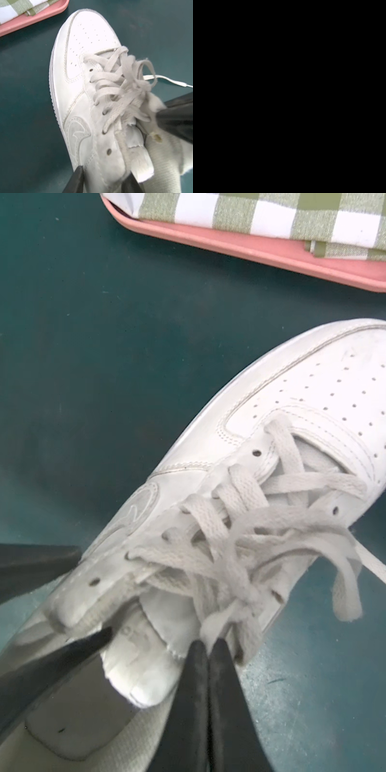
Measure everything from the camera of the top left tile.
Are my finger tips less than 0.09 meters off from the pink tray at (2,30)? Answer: No.
